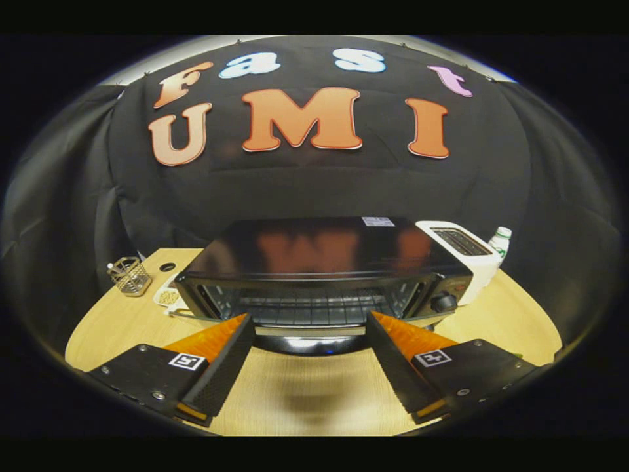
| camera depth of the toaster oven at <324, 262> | 25.2cm |
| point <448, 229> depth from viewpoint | 45.1cm |
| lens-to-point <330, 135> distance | 58.6cm |
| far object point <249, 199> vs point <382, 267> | Point <249, 199> |
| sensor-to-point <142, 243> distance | 82.1cm |
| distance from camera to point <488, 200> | 65.1cm |
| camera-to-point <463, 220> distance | 69.7cm |
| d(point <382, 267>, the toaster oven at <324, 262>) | 6.9cm |
